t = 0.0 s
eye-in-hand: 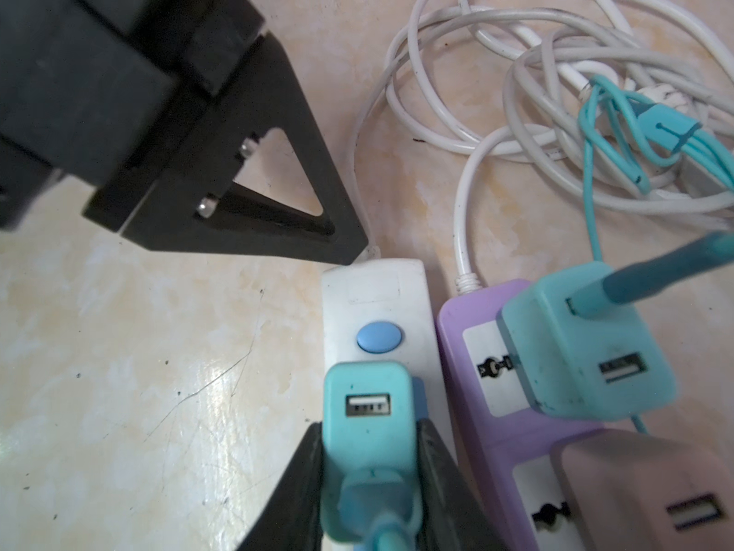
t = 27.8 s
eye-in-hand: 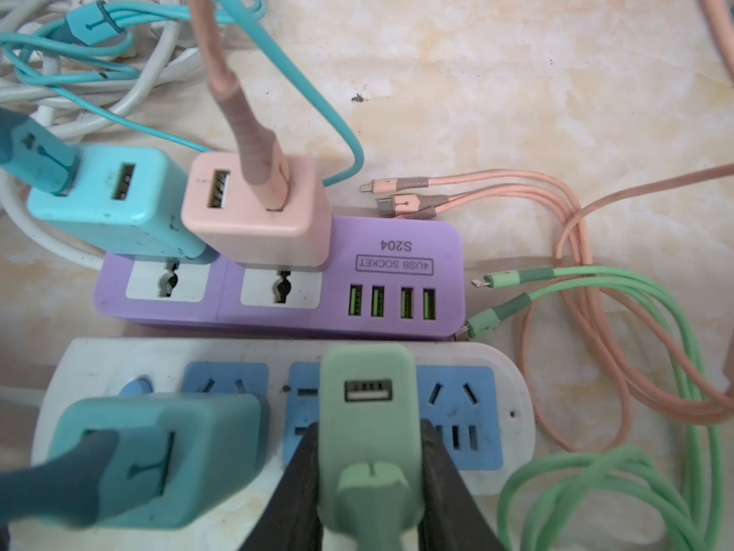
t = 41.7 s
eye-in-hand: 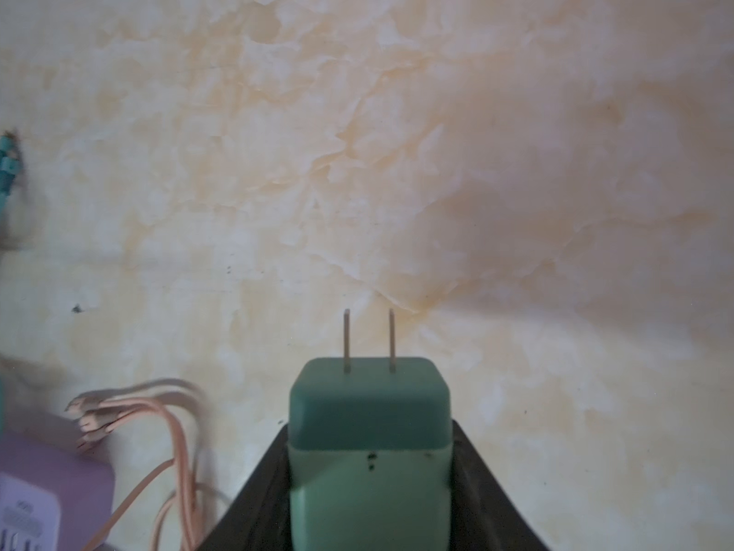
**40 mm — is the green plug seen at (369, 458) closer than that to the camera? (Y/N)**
N

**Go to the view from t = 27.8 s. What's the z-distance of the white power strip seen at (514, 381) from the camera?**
122 mm

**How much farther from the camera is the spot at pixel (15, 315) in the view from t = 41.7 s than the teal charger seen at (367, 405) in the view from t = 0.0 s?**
166 mm

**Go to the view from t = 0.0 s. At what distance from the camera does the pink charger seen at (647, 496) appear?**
76 mm

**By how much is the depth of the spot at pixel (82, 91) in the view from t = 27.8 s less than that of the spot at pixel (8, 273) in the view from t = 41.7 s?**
98 mm

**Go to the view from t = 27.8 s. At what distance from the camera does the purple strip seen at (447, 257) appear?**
135 mm

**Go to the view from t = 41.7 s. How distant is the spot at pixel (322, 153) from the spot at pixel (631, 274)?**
170 mm

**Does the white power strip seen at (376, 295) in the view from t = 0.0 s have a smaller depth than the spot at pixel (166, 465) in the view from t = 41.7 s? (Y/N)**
Y

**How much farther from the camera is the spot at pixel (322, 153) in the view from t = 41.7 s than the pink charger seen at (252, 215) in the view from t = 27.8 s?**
93 mm

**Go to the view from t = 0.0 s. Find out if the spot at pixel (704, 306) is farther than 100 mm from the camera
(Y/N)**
Y

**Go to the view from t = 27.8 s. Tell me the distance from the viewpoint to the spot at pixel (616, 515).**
136 mm

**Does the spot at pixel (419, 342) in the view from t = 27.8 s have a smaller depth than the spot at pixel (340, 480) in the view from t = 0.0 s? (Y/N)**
N

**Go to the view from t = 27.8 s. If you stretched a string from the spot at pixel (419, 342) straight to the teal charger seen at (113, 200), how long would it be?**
115 mm

